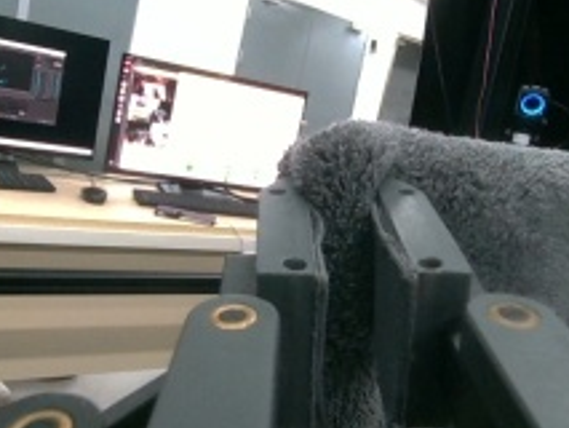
Question: How far is the spot at pixel (41,250) from me, looking through this camera in feet? No need to be exact. Answer in a sentence.
Answer: In camera coordinates, the spot at pixel (41,250) has a depth of 4 feet.

Question: Check whether the distance from the camera to the spot at pixel (121,354) exceeds 2.2 feet.
Answer: Yes.

Question: camera to the spot at pixel (426,73) distance pls
Report lengths in feet. No need to be exact. Answer in a sentence.
Answer: Looking through the camera, the spot at pixel (426,73) is about 5 feet away.

Question: Now find how far the fuzzy towel seen at (495,223) is from the spot at pixel (121,354). Report lengths in feet. No need to be exact. Answer in a sentence.
Answer: The segment joining the spot at pixel (121,354) and the fuzzy towel seen at (495,223) has a length of 5 feet.

Question: depth of the spot at pixel (185,132)
Report lengths in feet. No need to be exact. Answer in a sentence.
Answer: The z-distance from the camera to the spot at pixel (185,132) is 6 feet.

Question: Could you check if the spot at pixel (476,76) is closer to the camera than 3 feet?
Answer: No.

Question: How far is the spot at pixel (57,287) from where the picture was taken in feet? No need to be exact. Answer in a sentence.
Answer: The spot at pixel (57,287) sits 3 feet from the camera.

Question: Tell me how far into the scene the spot at pixel (6,212) sits, measured from the camera. Report lengths in feet. No need to be exact. Answer in a sentence.
Answer: From the look of it, the spot at pixel (6,212) is 4 feet from the camera.

